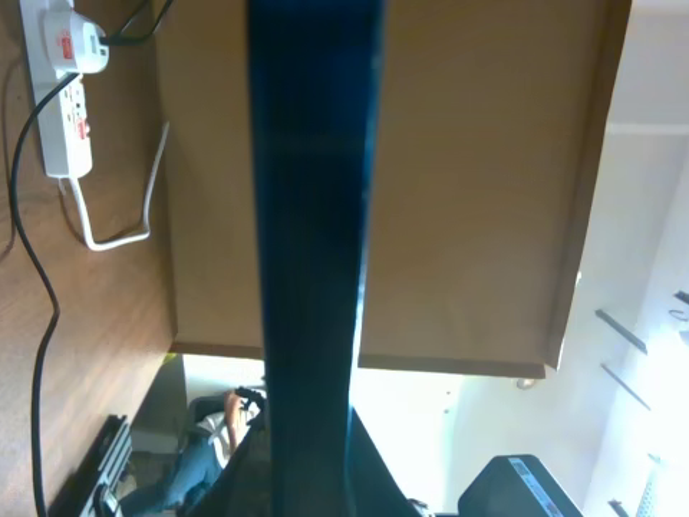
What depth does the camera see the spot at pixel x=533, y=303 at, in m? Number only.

0.95

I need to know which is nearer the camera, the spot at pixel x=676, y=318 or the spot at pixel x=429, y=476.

spot at pixel x=676, y=318

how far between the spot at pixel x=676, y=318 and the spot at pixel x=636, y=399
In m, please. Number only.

0.54

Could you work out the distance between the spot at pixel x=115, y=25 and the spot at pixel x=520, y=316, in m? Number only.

0.86

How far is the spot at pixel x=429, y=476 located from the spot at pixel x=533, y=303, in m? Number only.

2.37

